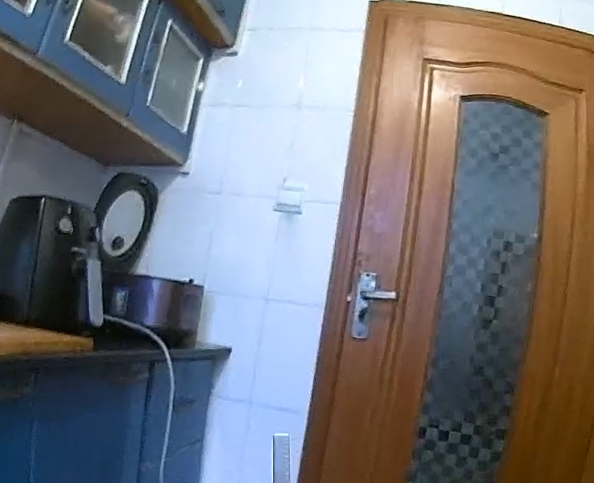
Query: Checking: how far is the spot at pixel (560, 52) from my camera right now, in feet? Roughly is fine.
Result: 5 feet
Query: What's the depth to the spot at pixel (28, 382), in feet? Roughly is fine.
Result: 2 feet
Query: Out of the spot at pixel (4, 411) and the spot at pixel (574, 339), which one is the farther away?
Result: the spot at pixel (574, 339)
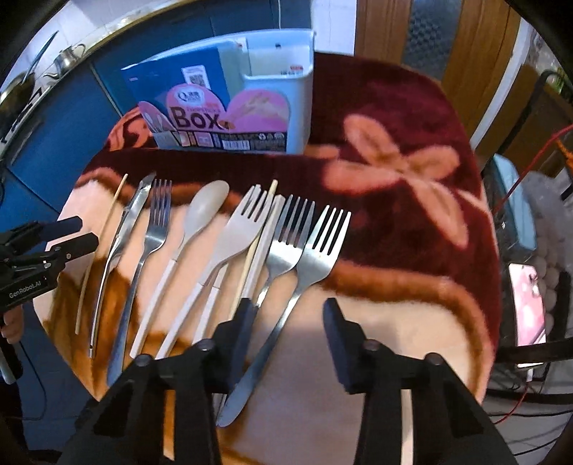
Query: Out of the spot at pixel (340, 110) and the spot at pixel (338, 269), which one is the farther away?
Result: the spot at pixel (340, 110)
